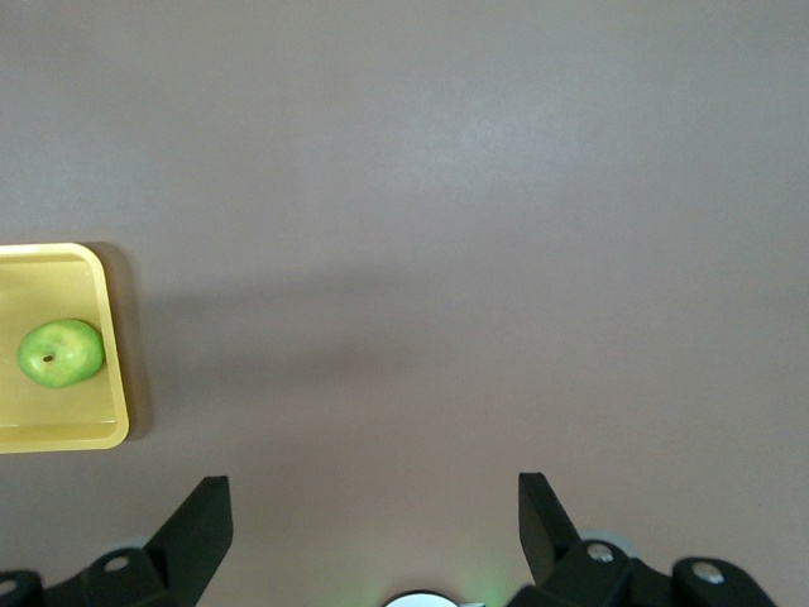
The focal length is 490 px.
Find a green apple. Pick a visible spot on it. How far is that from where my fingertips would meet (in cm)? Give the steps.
Where the fingertips would meet: at (375, 483), depth ≈ 16.4 cm
Green apple: at (60, 353), depth ≈ 55.5 cm
Ahead = object depth - fingertip depth = 55.5 - 16.4 = 39.1 cm
Right of the fingertips ≈ -38.7 cm
Down from the fingertips ≈ -0.5 cm
Total distance = √(ahead² + right² + down²) = √(39.1² + (-38.7)² + (-0.5)²) = 55.0 cm
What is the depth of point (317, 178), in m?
0.584
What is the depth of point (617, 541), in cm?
68.3
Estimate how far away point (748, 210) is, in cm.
59.1
